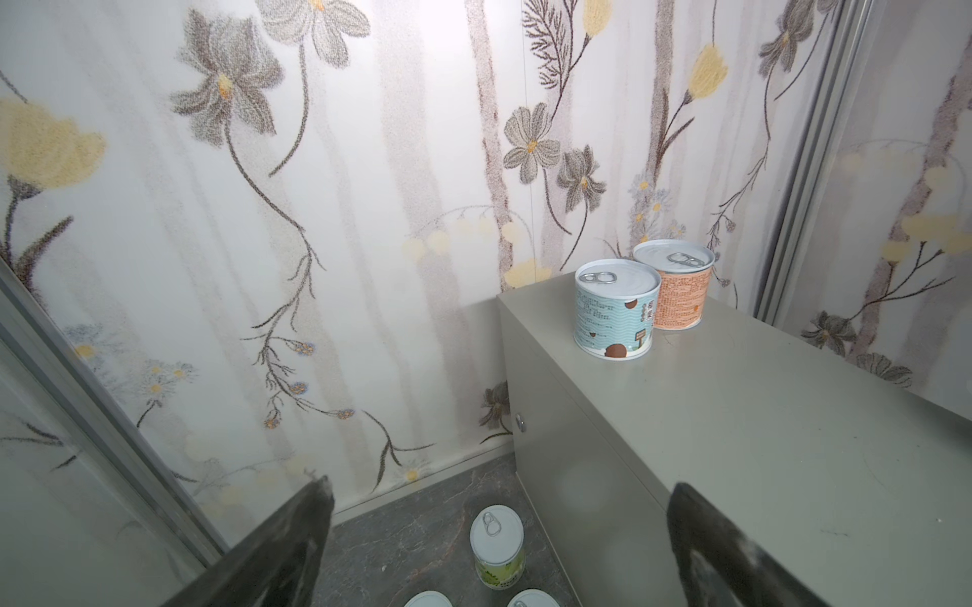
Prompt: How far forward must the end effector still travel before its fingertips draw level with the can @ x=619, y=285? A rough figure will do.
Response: 21 cm.

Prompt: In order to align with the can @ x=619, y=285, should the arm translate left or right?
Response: Right.

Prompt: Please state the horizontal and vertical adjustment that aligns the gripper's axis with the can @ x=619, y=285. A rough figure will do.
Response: 11 cm right, 4 cm down.

